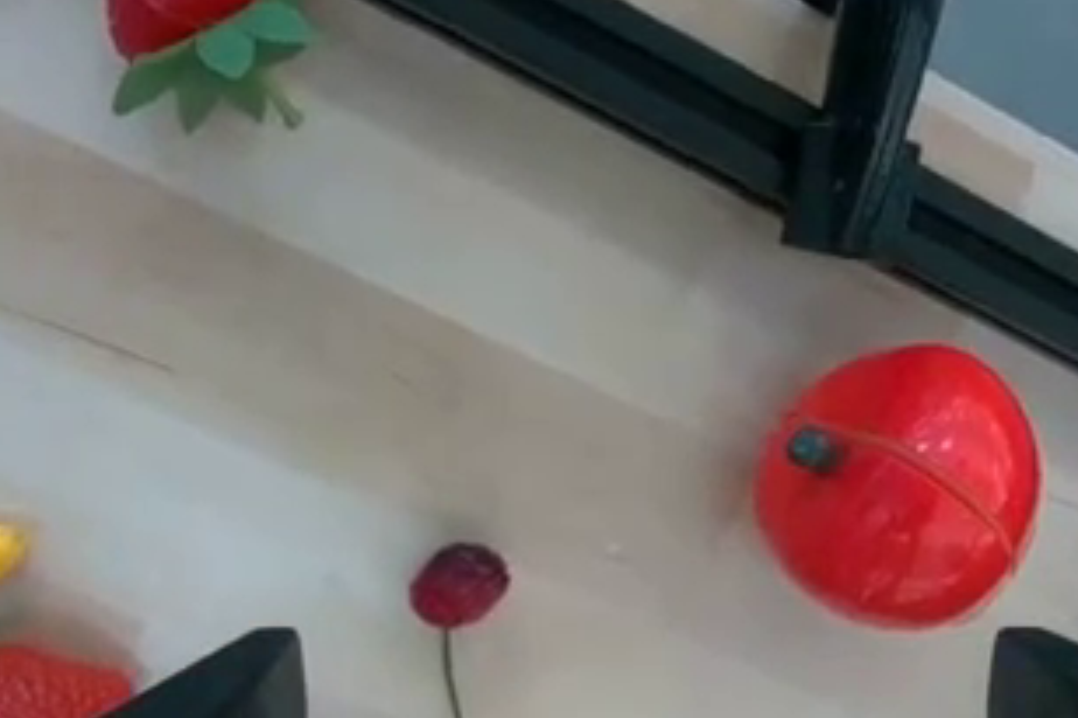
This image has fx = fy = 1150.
**Question:** After rotating the image 180 degrees, is the cherry at [460, 586] on the right or left of the red round fruit at [897, 485]?
**Answer:** right

**Question:** After swapping the red round fruit at [897, 485] with the cherry at [460, 586], is the red round fruit at [897, 485] on the left or right side of the cherry at [460, 586], as seen by the camera?
**Answer:** left

